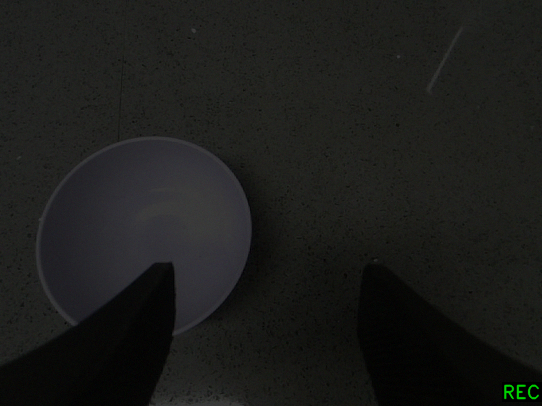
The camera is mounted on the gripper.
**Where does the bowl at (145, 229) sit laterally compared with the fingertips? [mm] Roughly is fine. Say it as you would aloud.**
left: ninety-one millimetres

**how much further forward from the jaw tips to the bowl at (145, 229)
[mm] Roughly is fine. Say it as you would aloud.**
one hundred eighty millimetres

